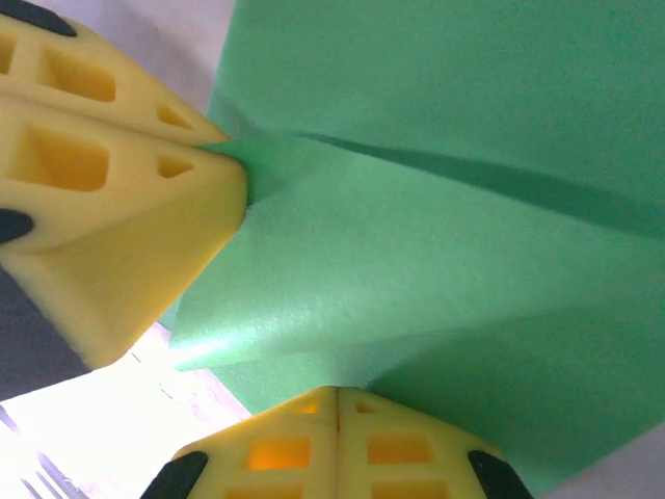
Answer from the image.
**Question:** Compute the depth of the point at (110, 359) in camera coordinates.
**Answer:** 6.7 centimetres

